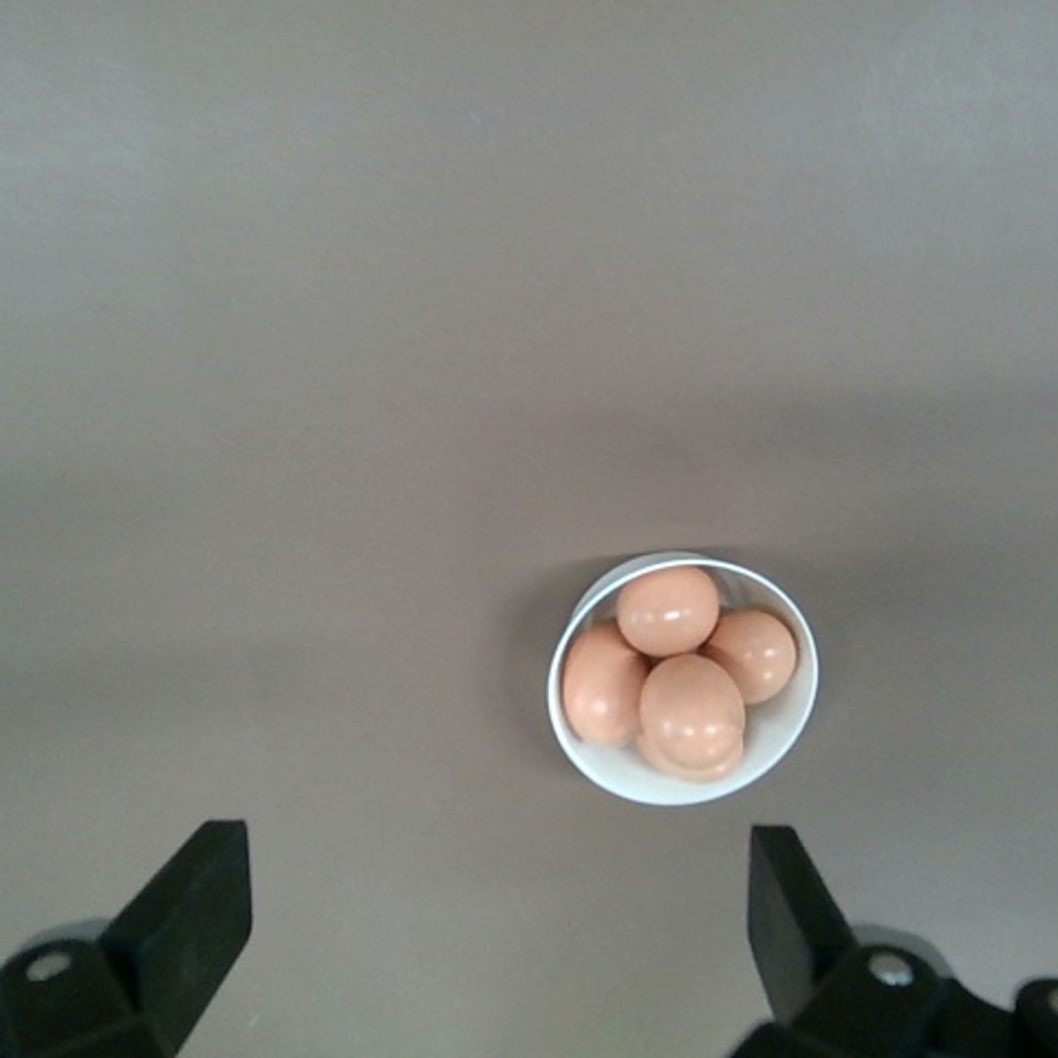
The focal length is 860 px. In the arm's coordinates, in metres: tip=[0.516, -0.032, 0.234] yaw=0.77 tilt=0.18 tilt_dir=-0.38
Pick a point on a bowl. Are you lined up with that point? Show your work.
Bowl: at (613, 761)
Going straight down, the gripper lands at: (494, 522)
Gap right in the image ≈ 0.050 m
Gap up in the image ≈ -0.101 m
Image right, in the arm's axes = (cos(yaw), sin(yaw)) = (cos(0.77), sin(0.77)) = (0.718, 0.696)
Image up, in the arm's axes = (-sin(yaw), cos(yaw)) = (-0.696, 0.718)
Move = gap right * image right + gap up * image up = 0.050 * (0.718, 0.696) + (-0.101) * (-0.696, 0.718) = (0.106, -0.038) m
Target = tip + move = (0.516, -0.032) + (0.106, -0.038) = (0.622, -0.070) m
Distance to move = sqrt(0.106^2 + (-0.038)^2) = 0.113 m
Lined up (within 0.02 m)? 0.113 >= 0.02, so no
